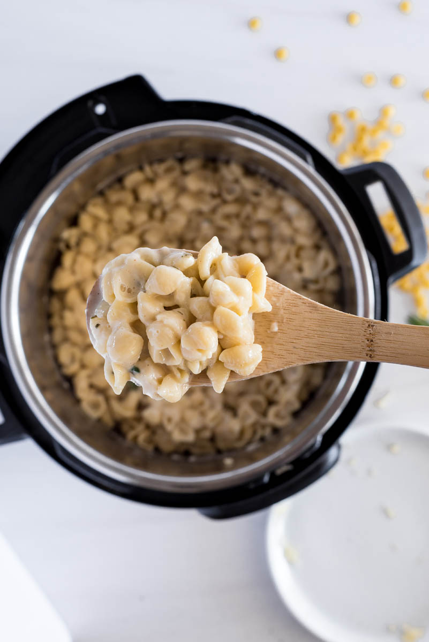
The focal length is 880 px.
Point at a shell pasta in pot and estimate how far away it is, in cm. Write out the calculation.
Position in the image: (190, 224)
Opposite edges: (170, 450), (206, 160)
Span in pixels = sqrt((206 - 170)**2 + (450 - 160)**2) = 292 px
Real span ~ 20.0 cm
Depth = focal length * real span / span in pixels = 880 * 20.0 / 292 = 60.3 cm
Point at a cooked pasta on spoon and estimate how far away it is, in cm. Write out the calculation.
Position in the image: (177, 318)
Opposite edges: (90, 337), (265, 299)
Span in pixels = sqrt((265 - 90)**2 + (337 - 299)**2) = 179 px
Real span ~ 9.0 cm
Depth = focal length * real span / span in pixels = 880 * 9.0 / 179 = 44.2 cm
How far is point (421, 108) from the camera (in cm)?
61.3
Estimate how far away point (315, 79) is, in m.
0.610
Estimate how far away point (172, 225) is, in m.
0.595
